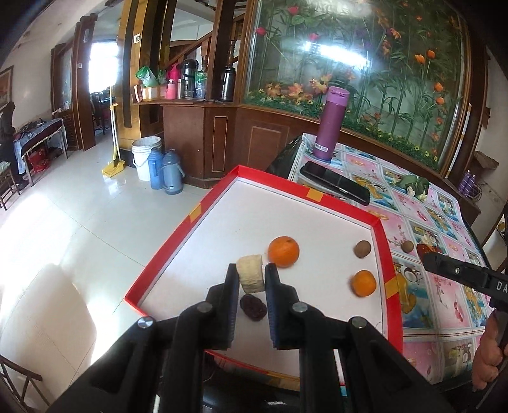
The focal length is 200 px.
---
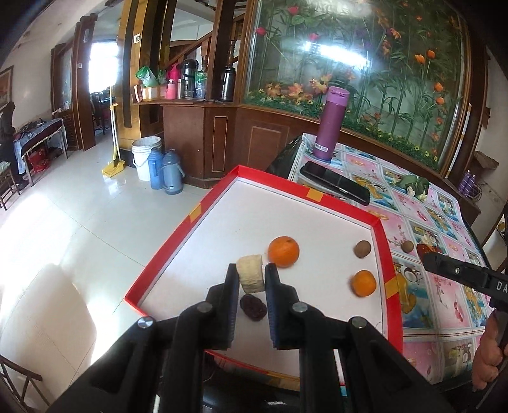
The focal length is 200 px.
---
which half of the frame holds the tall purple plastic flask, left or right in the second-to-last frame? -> Right.
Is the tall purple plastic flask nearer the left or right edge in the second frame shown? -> Right.
